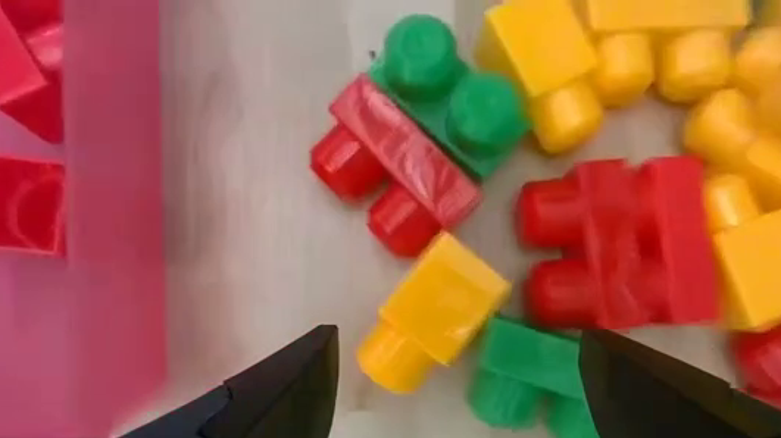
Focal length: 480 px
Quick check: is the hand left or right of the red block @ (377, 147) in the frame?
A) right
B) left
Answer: A
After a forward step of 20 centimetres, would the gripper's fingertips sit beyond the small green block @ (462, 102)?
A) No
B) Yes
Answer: B
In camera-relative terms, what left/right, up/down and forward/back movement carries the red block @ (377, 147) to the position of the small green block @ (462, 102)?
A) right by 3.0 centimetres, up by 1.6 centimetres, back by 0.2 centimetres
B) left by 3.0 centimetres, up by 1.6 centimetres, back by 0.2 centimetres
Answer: A
